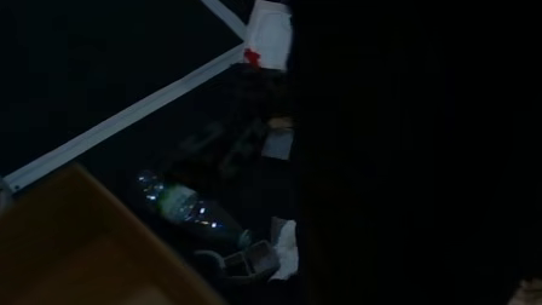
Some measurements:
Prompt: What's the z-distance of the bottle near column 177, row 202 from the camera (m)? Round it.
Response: around 0.71 m

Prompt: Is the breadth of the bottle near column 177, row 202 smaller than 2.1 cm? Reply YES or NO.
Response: NO

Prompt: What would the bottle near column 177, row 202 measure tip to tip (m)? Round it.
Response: around 0.19 m

